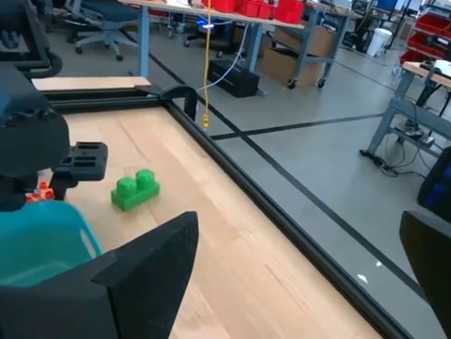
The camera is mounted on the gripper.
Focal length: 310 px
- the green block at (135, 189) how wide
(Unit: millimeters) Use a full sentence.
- The estimated width of the green block at (135, 189) is 41 mm.
